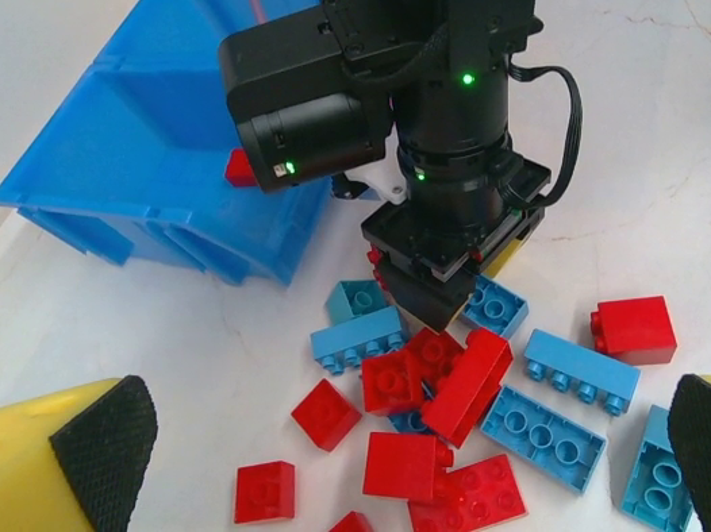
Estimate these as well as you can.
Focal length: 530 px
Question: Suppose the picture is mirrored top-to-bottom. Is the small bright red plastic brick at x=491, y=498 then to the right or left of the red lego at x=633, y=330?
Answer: left

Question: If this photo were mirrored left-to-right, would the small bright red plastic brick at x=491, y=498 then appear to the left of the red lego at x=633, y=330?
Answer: no

